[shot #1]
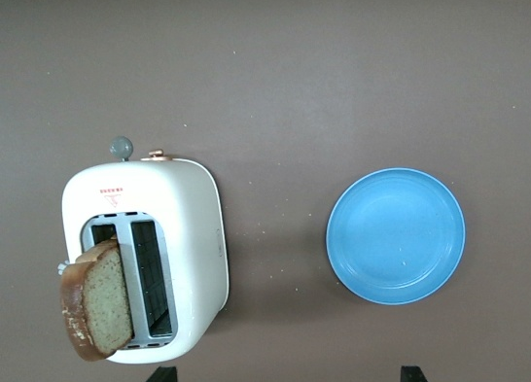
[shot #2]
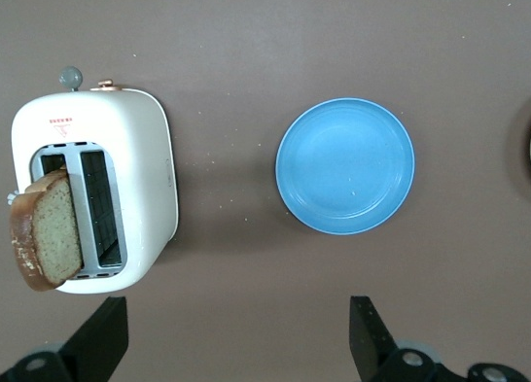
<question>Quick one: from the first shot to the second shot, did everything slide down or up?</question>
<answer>Up.</answer>
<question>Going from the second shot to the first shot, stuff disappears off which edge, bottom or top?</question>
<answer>Bottom.</answer>
